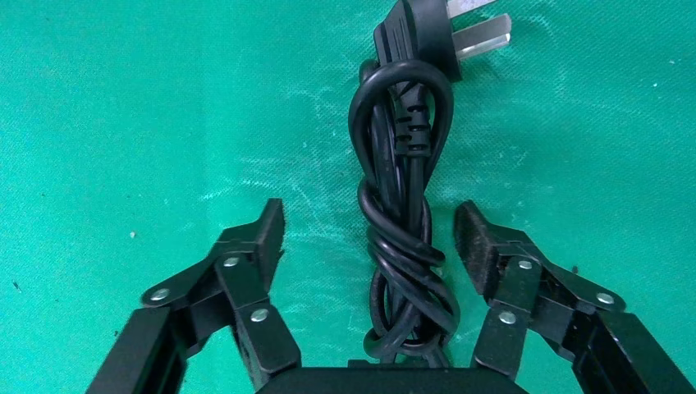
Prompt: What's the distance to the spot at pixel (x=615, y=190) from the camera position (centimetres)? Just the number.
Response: 14.8

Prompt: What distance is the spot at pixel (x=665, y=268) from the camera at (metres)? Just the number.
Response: 0.152

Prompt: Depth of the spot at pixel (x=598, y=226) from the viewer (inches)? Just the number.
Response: 6.0

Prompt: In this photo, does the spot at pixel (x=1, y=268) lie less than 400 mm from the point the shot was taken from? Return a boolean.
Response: true

